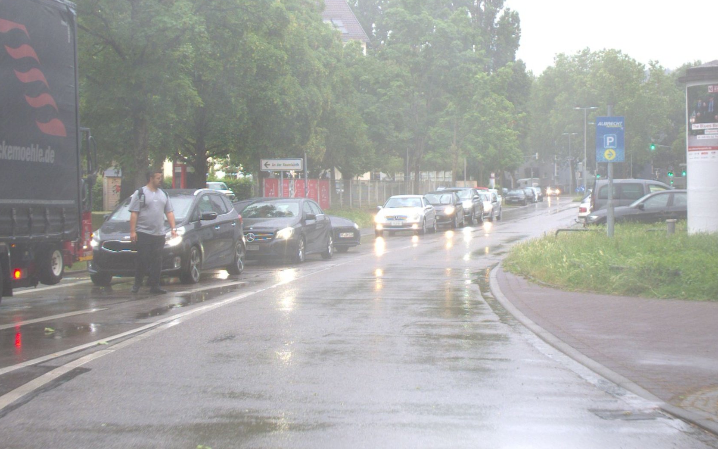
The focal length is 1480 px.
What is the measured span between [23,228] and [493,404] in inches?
340

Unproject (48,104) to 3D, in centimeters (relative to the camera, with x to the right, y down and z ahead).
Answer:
(-389, -149, 1843)

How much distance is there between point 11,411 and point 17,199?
8108mm

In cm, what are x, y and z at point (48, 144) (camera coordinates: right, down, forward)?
(-389, -100, 1848)

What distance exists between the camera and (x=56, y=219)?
18.7 metres

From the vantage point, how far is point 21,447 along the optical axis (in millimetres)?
8533

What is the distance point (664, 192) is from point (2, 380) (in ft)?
16.6

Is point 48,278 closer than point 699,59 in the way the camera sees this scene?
No

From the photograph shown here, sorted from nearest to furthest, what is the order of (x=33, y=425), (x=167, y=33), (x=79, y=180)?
(x=33, y=425) < (x=79, y=180) < (x=167, y=33)

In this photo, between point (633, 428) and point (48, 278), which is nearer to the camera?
point (633, 428)

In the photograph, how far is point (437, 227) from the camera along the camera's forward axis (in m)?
51.1

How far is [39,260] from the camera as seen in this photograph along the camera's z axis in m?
19.7

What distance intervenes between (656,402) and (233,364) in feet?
13.2

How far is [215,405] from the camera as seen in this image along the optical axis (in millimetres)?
10210

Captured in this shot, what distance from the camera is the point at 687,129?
980 centimetres

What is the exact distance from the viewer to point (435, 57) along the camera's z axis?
244ft

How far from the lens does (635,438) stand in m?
9.57

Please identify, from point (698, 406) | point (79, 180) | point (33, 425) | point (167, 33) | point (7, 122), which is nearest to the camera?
point (33, 425)

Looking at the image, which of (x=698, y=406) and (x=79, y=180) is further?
(x=79, y=180)

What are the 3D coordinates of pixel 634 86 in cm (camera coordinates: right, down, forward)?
(182, -90, 977)

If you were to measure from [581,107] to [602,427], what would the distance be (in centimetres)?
212

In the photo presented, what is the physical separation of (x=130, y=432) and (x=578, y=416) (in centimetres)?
315

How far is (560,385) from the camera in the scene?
1190 cm
